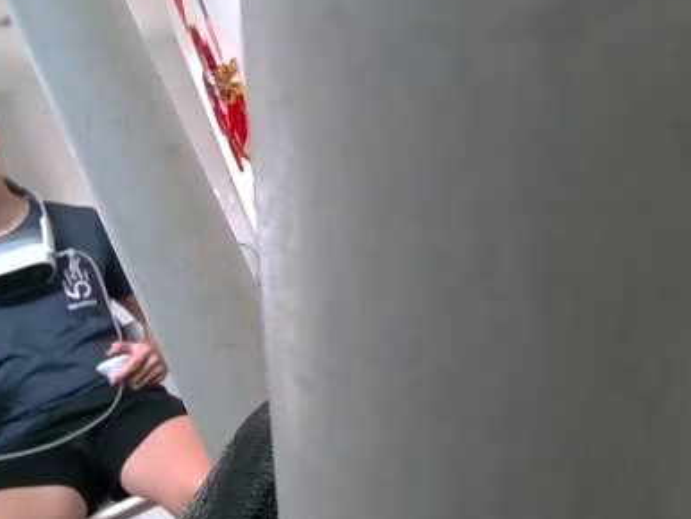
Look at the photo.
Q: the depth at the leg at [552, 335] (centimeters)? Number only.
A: 5.5
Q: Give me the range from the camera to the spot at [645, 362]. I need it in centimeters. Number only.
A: 5.5
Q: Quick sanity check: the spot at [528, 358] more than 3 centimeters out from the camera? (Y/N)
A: Y
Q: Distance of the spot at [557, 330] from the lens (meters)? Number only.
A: 0.055
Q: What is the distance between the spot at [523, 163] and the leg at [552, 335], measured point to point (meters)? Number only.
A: 0.013
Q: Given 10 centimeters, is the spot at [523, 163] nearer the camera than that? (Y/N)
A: Y
